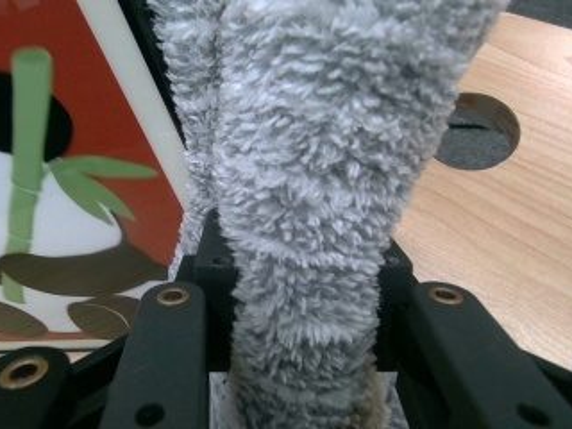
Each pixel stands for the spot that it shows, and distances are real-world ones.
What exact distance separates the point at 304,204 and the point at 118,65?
54 mm

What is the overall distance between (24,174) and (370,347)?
106mm

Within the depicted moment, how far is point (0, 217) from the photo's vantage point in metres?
0.12

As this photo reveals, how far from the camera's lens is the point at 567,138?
8.32 inches

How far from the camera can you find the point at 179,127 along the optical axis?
3.17 inches

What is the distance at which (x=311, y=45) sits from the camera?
62 millimetres

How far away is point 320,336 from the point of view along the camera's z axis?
0.238 feet

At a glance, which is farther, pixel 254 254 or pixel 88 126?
pixel 88 126

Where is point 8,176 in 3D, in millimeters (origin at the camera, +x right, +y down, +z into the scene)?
(-83, -11, 109)

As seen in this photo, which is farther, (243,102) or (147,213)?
(147,213)

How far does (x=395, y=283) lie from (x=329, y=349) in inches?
0.70

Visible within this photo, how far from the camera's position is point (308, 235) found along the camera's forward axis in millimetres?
70

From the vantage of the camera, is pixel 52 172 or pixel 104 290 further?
pixel 104 290

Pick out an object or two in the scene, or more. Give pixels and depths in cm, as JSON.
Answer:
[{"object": "soft grey fluffy cloth", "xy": [315, 179], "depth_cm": 6.8}]

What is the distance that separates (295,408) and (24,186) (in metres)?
0.10

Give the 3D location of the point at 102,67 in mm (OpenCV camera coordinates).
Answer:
(-42, -34, 85)

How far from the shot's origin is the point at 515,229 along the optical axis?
199mm

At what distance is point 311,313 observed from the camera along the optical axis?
72 millimetres
